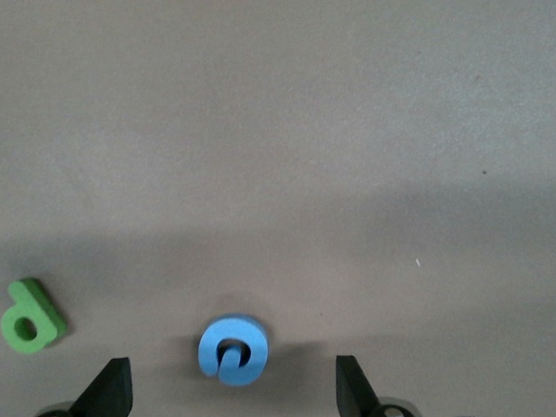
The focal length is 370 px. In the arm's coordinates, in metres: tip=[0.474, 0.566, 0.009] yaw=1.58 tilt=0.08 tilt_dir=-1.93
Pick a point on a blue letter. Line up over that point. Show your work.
Blue letter: pixel (232, 351)
Spot straight below the gripper: (234, 362)
Offset right in the picture ≈ -0.001 m
Offset up in the picture ≈ 0.005 m
Picture right, in the arm's axes = (cos(yaw), sin(yaw)) = (cos(1.58), sin(1.58)) = (-0.009, 1.000)
Picture up, in the arm's axes = (-sin(yaw), cos(yaw)) = (-1.000, -0.009)
Move = offset right × picture right + offset up × picture up = -0.001 × (-0.009, 1.000) + 0.005 × (-1.000, -0.009) = (-0.005, -0.001) m
Target = tip + move = (0.474, 0.566) + (-0.005, -0.001) = (0.469, 0.565) m
Length of the move = √((-0.005)² + (-0.001)²) = 0.005 m
Already lined up (within 0.02 m)? 0.005 < 0.02, so yes
